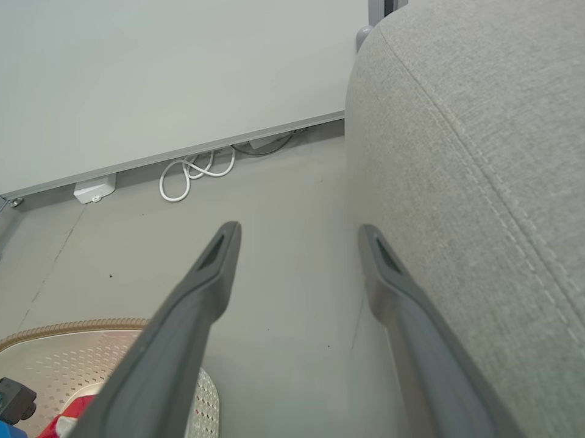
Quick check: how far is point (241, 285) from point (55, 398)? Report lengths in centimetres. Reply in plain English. distance from point (241, 285) to point (55, 398) is roughly 29.9 cm
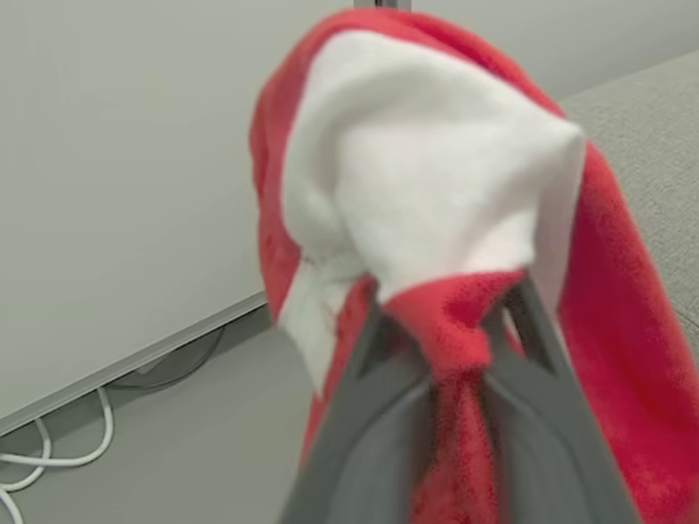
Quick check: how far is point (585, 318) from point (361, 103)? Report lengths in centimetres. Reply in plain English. distance from point (585, 318) to point (361, 103) is roughly 5.2 cm
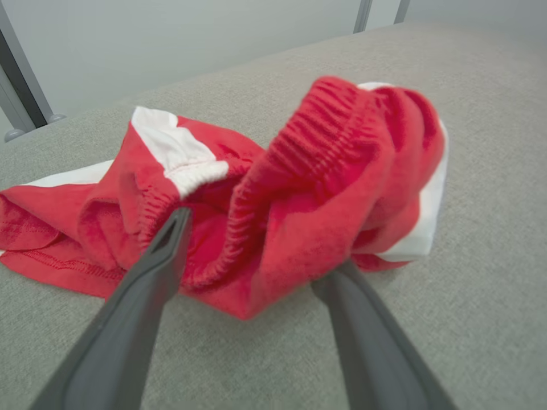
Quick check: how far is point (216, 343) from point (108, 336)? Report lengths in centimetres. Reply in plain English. distance from point (216, 343) to point (108, 336) is roughly 9.4 cm
